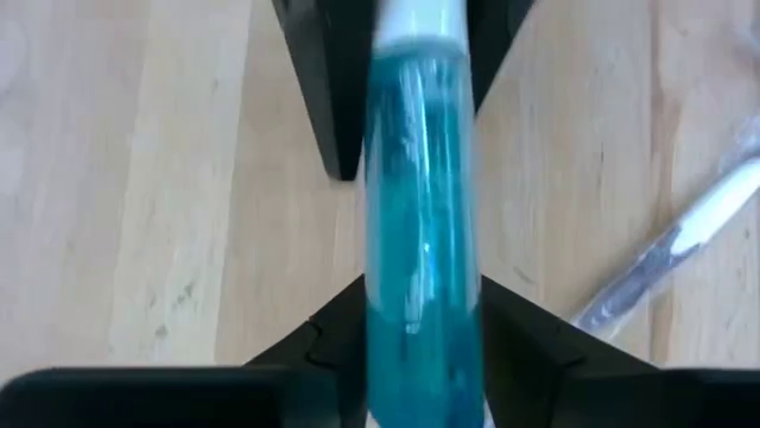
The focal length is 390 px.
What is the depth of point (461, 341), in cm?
6.6
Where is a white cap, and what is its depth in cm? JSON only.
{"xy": [412, 19], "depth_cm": 7.1}
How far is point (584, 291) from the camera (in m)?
0.162
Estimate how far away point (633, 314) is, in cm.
15.7
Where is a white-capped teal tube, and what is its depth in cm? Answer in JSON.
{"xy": [423, 275], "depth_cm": 6.5}
